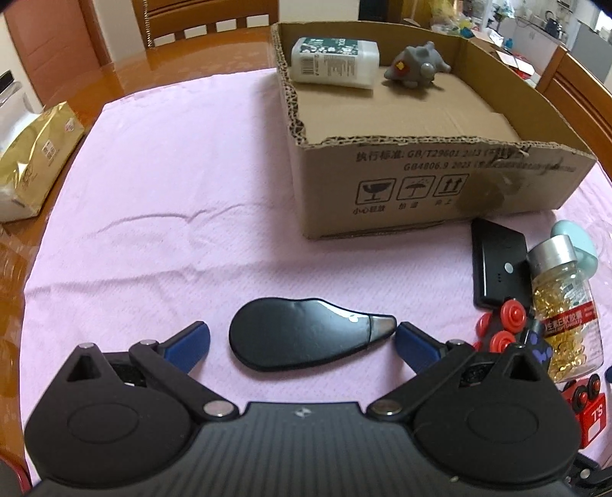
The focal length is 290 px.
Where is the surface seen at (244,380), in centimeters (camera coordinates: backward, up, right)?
(-13.6, -6.4, -3.0)

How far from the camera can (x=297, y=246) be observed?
173 millimetres

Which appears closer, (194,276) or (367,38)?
(194,276)

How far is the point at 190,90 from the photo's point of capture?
274 millimetres

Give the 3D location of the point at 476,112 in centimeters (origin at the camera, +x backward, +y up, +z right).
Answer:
(-23.6, 15.6, 18.8)

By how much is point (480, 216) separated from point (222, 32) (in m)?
0.533

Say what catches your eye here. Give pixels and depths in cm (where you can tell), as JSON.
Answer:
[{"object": "gold packet", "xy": [34, 153]}, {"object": "cardboard box", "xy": [440, 184], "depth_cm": 14.0}, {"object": "white bottle", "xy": [337, 65], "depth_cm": 21.8}, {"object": "grey toy", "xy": [415, 69], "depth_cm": 22.2}]

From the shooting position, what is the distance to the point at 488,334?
0.429 ft

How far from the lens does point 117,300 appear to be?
155 mm

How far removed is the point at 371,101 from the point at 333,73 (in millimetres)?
45

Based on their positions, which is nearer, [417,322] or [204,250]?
[417,322]

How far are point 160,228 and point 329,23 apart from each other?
27.7cm

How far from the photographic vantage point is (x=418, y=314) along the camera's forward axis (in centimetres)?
15.2

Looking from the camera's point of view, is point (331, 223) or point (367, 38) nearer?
point (331, 223)

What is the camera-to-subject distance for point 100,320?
0.484ft

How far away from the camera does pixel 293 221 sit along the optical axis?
182mm

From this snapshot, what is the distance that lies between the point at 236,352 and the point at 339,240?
0.295 ft

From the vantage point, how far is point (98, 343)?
0.140m
